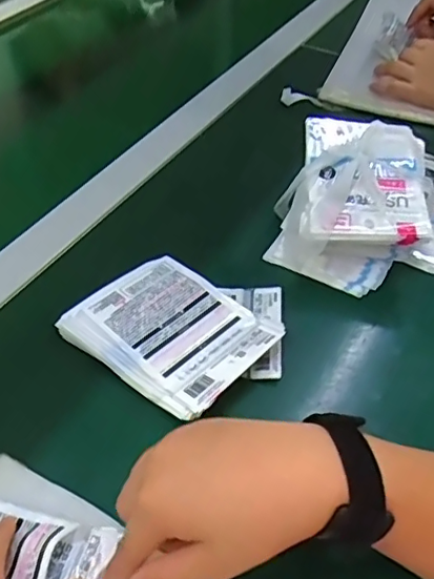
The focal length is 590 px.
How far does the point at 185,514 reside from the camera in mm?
293

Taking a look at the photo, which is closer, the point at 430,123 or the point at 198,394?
the point at 198,394

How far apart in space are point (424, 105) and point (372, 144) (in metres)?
0.23

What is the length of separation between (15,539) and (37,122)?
1563mm

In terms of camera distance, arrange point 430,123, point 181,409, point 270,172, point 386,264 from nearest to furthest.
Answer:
point 181,409 → point 386,264 → point 430,123 → point 270,172

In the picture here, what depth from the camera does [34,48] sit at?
1498 millimetres

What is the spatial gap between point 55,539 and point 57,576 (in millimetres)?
20

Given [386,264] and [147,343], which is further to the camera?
[386,264]

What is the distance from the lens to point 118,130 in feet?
5.27

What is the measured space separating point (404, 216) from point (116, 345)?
0.27 meters

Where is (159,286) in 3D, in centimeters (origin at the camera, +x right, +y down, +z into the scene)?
(-5.0, -0.3, 50.7)

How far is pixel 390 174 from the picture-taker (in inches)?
21.47

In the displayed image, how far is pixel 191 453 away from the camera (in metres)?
0.31

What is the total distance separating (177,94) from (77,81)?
26.7 cm

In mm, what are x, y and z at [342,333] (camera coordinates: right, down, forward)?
(106, 38, 512)

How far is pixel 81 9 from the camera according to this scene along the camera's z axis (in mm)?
1264

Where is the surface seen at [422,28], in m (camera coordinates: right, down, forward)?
(0.284, -0.361, 0.855)

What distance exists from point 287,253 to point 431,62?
1.151ft

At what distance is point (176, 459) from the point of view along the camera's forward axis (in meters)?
0.31

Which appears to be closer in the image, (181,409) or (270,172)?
(181,409)

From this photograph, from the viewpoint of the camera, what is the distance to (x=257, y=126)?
2.632 ft

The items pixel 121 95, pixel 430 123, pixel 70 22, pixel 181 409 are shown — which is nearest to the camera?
pixel 181 409

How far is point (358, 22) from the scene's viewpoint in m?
0.86
